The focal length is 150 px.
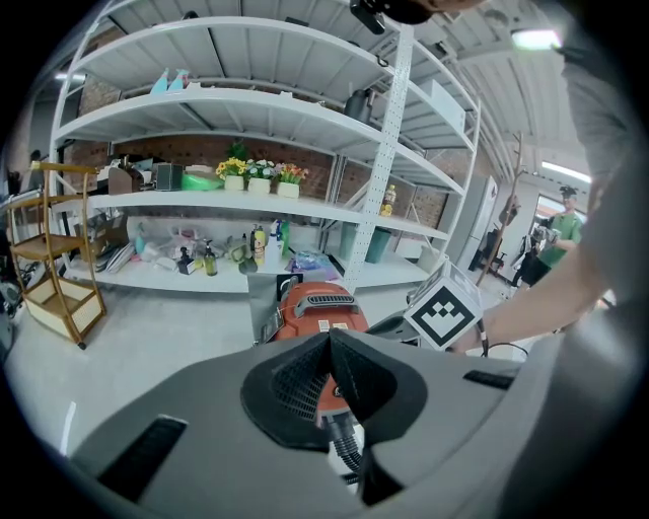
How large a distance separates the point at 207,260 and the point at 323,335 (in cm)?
82.1

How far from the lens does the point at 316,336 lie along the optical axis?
100 mm

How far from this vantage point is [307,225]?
4.499 ft

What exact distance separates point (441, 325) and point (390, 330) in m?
0.09

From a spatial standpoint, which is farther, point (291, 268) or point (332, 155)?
point (332, 155)

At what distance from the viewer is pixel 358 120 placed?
58.4cm

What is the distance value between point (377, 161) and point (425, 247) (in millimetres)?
1199

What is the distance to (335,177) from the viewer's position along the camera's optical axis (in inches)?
46.78

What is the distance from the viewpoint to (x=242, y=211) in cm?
112.5

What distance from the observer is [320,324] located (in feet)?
0.99

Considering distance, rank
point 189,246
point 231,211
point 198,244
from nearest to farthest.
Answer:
point 189,246 < point 198,244 < point 231,211

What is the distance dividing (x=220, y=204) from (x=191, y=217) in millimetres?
816

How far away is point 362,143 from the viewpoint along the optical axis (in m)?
0.75

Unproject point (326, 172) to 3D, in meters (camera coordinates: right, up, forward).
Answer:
(-0.019, 0.738, 1.228)

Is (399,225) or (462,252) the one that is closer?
(399,225)

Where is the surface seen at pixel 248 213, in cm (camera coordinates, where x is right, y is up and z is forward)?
(-64.8, 36.7, 115.1)

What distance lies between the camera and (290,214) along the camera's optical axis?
1288mm

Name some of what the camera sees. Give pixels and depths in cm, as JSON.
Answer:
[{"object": "vacuum cleaner", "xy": [322, 308], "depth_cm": 33.2}]
